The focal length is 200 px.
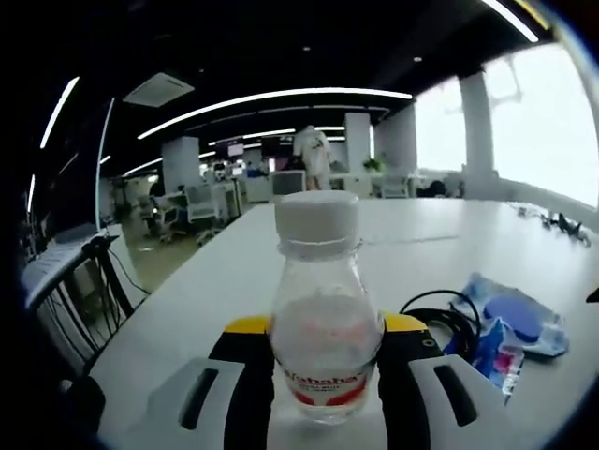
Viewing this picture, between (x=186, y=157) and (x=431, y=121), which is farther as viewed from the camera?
(x=186, y=157)

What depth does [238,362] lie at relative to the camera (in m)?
0.061

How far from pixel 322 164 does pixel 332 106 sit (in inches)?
122.86

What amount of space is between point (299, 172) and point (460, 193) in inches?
85.59

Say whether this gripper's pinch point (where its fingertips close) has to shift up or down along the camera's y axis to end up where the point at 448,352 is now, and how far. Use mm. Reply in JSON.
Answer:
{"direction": "down", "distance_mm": 80}

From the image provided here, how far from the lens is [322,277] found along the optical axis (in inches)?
2.79

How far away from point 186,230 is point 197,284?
3.393m

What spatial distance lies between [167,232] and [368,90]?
15.565 ft

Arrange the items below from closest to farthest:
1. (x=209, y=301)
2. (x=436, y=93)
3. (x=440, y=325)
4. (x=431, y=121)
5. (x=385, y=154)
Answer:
1. (x=440, y=325)
2. (x=209, y=301)
3. (x=436, y=93)
4. (x=431, y=121)
5. (x=385, y=154)

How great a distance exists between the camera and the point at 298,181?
2.269 meters

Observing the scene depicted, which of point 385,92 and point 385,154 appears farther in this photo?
point 385,154

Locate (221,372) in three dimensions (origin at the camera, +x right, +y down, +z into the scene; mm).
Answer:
(-36, 52, 52)

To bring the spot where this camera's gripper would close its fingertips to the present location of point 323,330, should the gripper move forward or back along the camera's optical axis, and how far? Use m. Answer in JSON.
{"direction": "back", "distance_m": 0.055}

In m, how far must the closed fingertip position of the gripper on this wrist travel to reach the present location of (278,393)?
0.111

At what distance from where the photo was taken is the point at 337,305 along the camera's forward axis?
7.1 centimetres

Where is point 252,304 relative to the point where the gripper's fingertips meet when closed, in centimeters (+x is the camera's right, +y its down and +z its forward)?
(-10.0, 6.1, 15.2)

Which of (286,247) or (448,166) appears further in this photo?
(448,166)

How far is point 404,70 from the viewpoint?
2612 mm

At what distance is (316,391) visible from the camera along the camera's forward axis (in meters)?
0.073

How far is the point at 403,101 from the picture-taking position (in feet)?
13.064

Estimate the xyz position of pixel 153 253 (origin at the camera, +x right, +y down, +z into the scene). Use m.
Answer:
(-2.682, 0.360, 2.343)

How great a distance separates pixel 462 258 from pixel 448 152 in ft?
11.434

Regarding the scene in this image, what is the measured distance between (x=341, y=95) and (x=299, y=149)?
296.8cm

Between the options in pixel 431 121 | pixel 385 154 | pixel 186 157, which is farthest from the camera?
pixel 385 154

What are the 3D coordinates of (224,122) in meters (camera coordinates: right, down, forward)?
(-2.687, -3.058, 4.510)

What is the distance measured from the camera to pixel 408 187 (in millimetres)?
3039

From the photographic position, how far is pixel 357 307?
74mm
